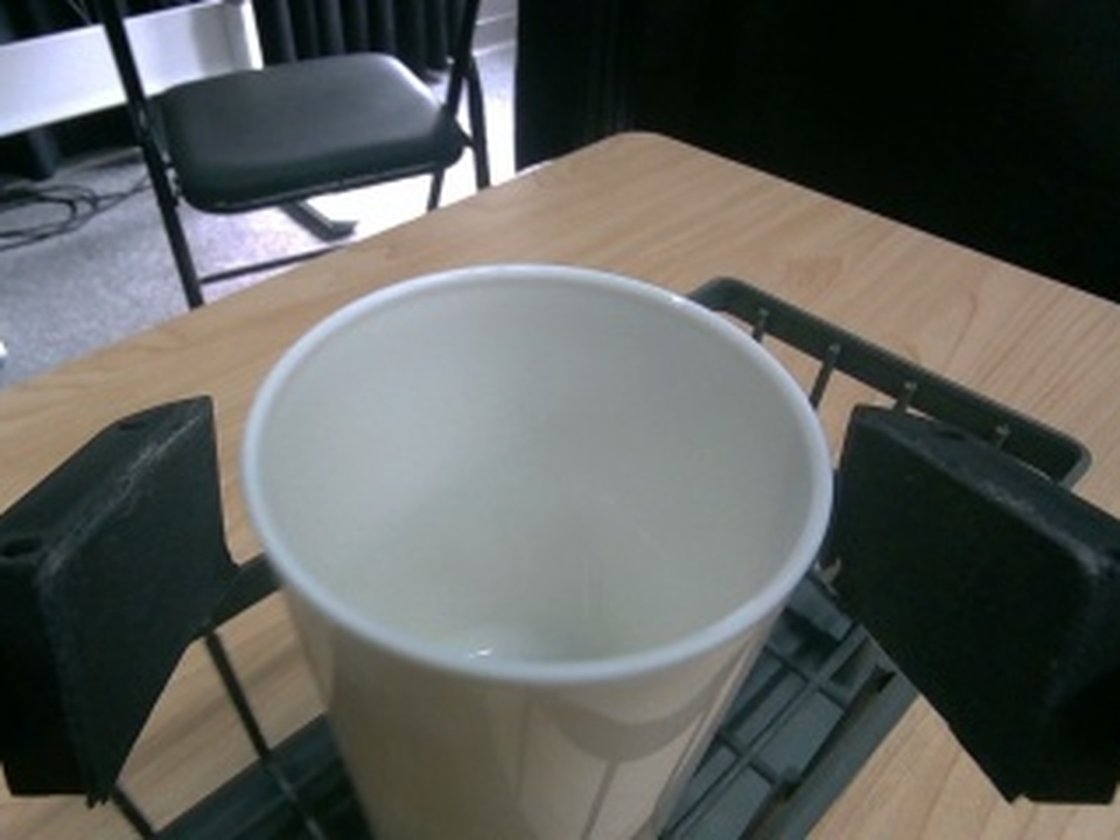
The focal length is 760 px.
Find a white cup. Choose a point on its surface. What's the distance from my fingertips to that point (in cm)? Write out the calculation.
Where the fingertips would meet: pixel (520, 471), depth: about 11.4 cm
White cup: pixel (540, 463), depth: about 13.9 cm
Forward = object depth - fingertip depth = 13.9 - 11.4 = 2.5 cm
Right of the fingertips: about 0.6 cm
Down from the fingertips: about 0.0 cm
Distance = sqrt(forward^2 + right^2 + down^2) = sqrt(2.5^2 + 0.6^2 + 0.0^2) = 2.6 cm
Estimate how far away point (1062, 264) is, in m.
1.045
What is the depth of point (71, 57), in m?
1.498
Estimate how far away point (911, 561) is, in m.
0.082
